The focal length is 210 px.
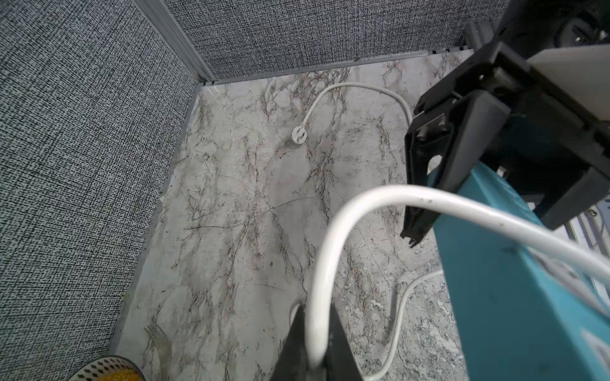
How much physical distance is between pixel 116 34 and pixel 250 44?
280 millimetres

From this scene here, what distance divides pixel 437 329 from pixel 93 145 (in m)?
0.646

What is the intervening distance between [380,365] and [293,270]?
0.587ft

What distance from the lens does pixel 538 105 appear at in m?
0.107

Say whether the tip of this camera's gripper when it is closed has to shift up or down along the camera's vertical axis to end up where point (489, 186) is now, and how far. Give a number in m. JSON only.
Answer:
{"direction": "up", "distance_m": 0.054}

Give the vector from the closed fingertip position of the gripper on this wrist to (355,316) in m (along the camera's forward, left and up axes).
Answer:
(0.235, -0.068, -0.127)

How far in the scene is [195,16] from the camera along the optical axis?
0.515 m

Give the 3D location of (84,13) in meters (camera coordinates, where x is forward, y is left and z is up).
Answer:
(0.380, 0.404, 0.301)

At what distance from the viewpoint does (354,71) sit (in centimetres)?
51.4

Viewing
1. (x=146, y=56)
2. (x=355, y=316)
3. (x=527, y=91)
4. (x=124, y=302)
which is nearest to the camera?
(x=527, y=91)

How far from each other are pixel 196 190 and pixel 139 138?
6.49 inches

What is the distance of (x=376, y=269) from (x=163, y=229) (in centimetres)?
43.6

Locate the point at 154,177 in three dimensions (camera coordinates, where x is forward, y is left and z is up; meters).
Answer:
(0.497, 0.367, 0.037)

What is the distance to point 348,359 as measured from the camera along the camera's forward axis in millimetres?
62

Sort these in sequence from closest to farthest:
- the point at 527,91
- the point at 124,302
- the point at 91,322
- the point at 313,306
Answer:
the point at 313,306, the point at 527,91, the point at 91,322, the point at 124,302

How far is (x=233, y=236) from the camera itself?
1.365 ft

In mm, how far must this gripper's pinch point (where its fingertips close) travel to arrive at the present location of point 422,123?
132

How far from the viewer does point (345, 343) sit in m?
0.067

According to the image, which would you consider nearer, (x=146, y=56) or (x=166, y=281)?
(x=166, y=281)

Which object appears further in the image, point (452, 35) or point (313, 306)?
point (452, 35)

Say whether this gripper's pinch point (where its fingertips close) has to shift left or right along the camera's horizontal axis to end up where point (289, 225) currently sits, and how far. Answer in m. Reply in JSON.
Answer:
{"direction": "left", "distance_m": 0.042}

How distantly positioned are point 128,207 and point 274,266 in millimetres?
336

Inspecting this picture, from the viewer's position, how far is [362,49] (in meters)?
0.568

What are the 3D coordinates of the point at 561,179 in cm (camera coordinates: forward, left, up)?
(12.2, -14.3, 0.8)

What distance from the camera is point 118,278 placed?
42.1cm

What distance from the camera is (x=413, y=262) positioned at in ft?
1.124

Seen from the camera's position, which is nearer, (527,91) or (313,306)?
(313,306)
